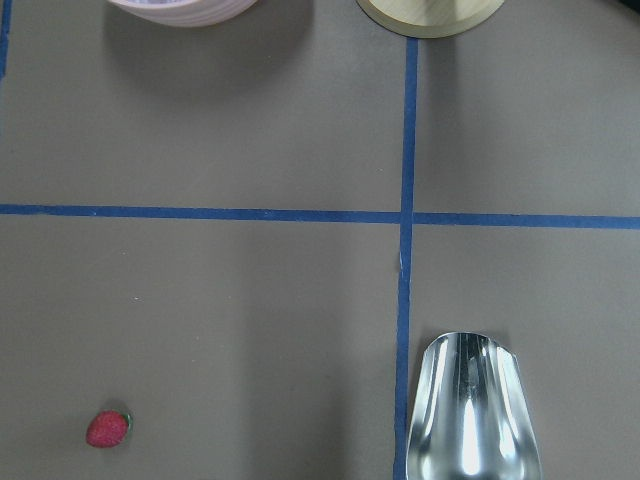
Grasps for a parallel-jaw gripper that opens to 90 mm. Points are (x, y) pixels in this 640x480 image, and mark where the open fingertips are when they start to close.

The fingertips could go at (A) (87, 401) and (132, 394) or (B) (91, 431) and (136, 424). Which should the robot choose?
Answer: B

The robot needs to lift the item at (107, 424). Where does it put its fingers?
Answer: [[100, 399], [127, 452]]

